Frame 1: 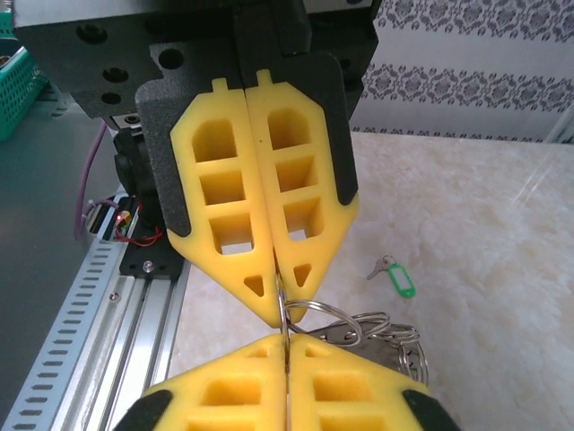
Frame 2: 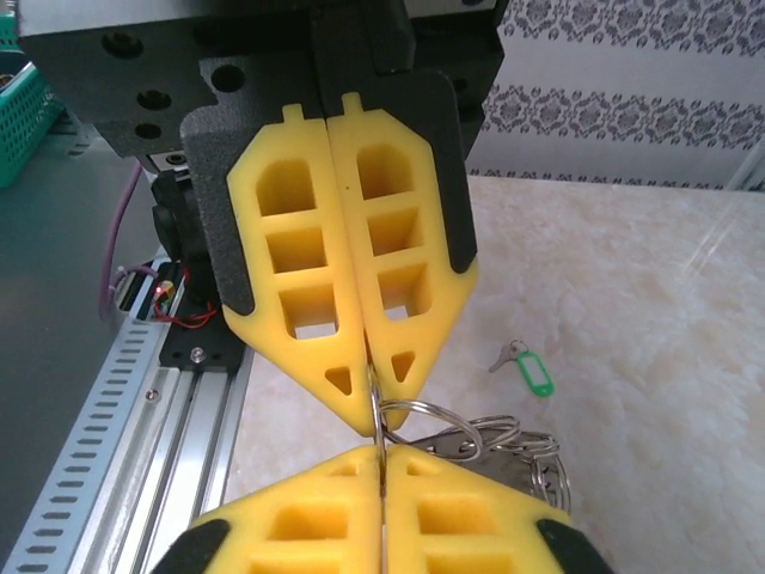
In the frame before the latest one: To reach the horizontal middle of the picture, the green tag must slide left.
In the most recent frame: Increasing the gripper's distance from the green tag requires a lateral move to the left.
